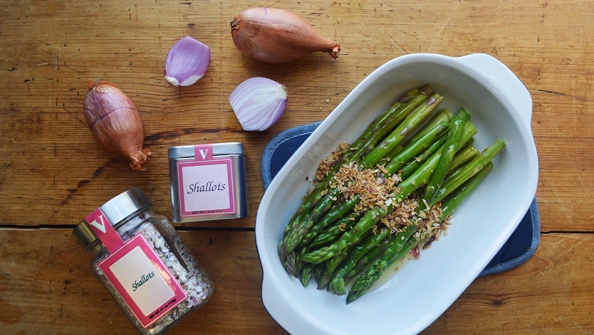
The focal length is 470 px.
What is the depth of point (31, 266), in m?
0.390
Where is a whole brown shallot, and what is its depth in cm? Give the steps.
Location: (277, 36)
Endpoints: (231, 27), (339, 47)
Size in pixels = √((339 − 231)² + (47 − 27)²) = 110 px
Actual size ≈ 8.5 cm
Depth = focal length × actual size / size in pixels = 470 × 8.5 / 110 = 36.3 cm
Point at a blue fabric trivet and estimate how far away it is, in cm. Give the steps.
Location: (500, 259)
Endpoints: (266, 145), (535, 249)
Size in pixels = √((535 − 266)² + (249 − 145)²) = 288 px
Actual size ≈ 23.6 cm
Depth = focal length × actual size / size in pixels = 470 × 23.6 / 288 = 38.5 cm
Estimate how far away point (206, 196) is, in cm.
35.1
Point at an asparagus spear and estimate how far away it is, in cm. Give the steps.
Location: (349, 157)
Endpoints: (279, 250), (426, 86)
Size in pixels = √((426 − 279)² + (250 − 86)²) = 220 px
Actual size ≈ 17.3 cm
Depth = focal length × actual size / size in pixels = 470 × 17.3 / 220 = 37.0 cm
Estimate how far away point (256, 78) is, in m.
0.381
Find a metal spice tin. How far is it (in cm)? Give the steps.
Location: (207, 182)
Endpoints: (199, 220), (215, 143)
Size in pixels = √((215 − 199)² + (220 − 143)²) = 79 px
Actual size ≈ 5.9 cm
Depth = focal length × actual size / size in pixels = 470 × 5.9 / 79 = 35.1 cm
